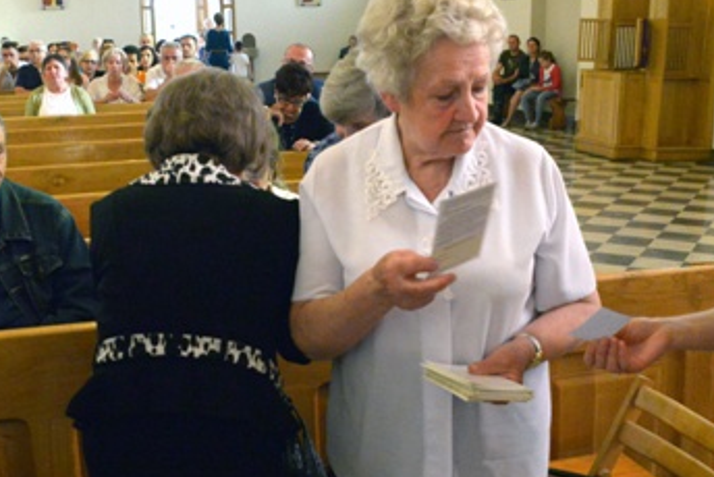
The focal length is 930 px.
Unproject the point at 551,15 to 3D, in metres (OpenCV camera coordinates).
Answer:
(3.17, -3.63, 15.49)

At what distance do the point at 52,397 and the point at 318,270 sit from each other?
3.41 ft

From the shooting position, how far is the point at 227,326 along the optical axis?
6.01 ft

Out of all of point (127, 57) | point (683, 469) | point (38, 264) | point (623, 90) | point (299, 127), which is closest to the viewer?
point (683, 469)

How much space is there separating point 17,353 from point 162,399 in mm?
786

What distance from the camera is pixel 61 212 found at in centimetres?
309

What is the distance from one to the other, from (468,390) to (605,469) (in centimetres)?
111

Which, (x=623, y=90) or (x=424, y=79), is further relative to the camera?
(x=623, y=90)

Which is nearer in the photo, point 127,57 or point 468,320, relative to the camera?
point 468,320

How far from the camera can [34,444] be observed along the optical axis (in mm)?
2460

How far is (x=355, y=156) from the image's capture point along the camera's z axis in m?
1.88

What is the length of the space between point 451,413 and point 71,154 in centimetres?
464

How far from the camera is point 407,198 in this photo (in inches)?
71.4

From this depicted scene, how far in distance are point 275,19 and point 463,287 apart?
68.7 feet

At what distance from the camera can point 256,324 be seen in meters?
1.85

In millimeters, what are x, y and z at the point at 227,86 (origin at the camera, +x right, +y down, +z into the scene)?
(-280, -327, 2019)

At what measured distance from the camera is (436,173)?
187 centimetres

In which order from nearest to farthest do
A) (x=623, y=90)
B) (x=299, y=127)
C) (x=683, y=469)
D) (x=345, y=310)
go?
(x=345, y=310), (x=683, y=469), (x=299, y=127), (x=623, y=90)

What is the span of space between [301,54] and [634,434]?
837 centimetres

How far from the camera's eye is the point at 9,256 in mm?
2987

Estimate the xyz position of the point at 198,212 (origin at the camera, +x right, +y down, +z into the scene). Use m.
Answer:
(-0.31, -0.05, 1.83)

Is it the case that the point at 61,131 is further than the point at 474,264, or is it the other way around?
the point at 61,131

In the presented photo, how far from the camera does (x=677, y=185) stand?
1005cm
